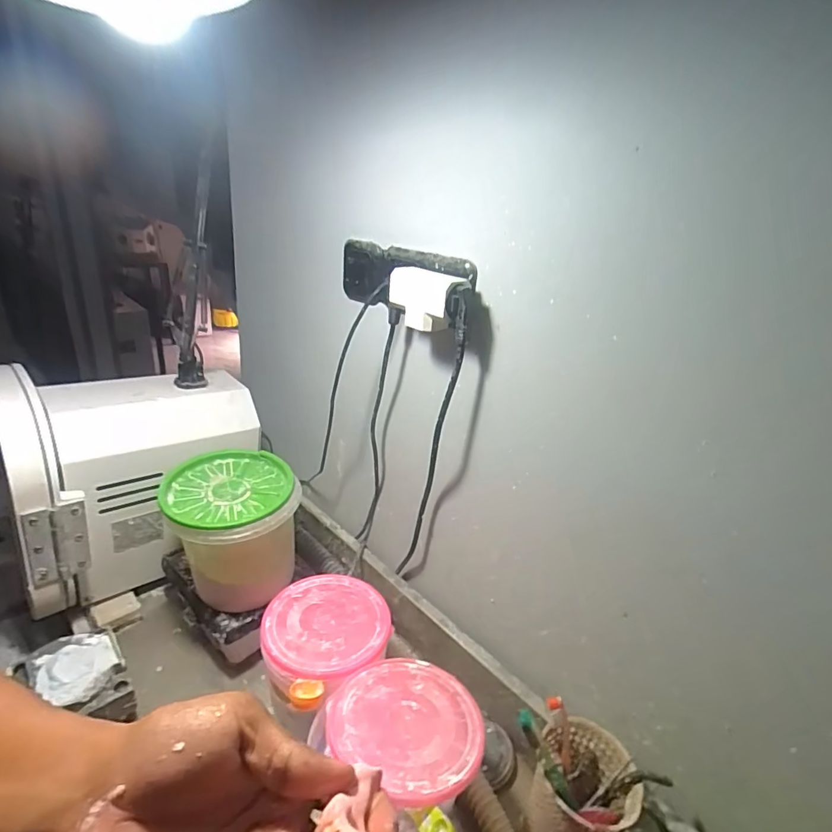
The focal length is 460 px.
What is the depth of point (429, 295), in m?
0.525
